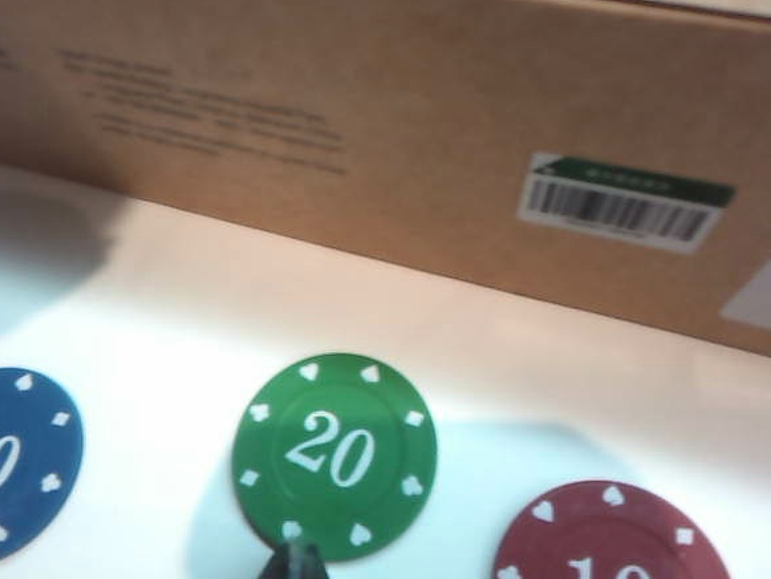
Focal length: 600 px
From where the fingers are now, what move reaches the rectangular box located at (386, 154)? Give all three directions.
14 mm right, 51 mm up, 38 mm forward
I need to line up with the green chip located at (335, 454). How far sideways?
5 mm right
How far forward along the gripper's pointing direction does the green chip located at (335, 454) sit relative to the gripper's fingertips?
20 mm
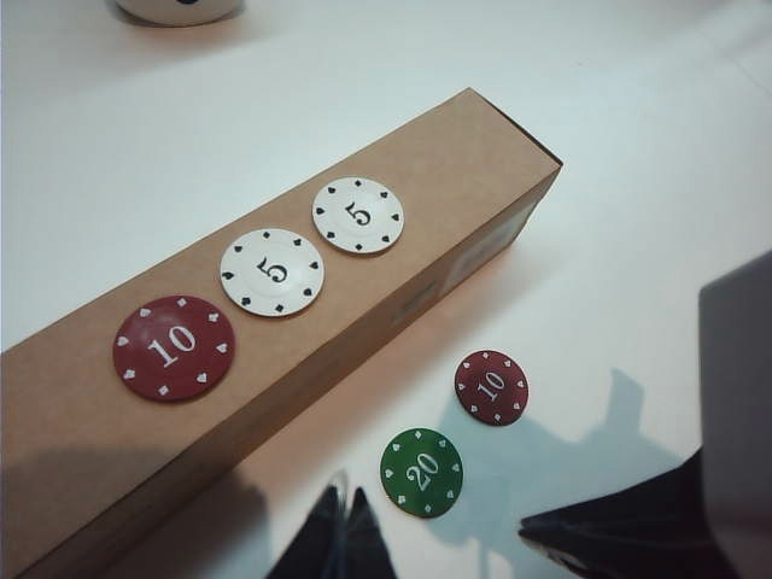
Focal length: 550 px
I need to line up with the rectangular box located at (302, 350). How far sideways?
26 mm left
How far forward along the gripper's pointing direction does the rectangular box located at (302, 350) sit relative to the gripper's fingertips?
99 mm
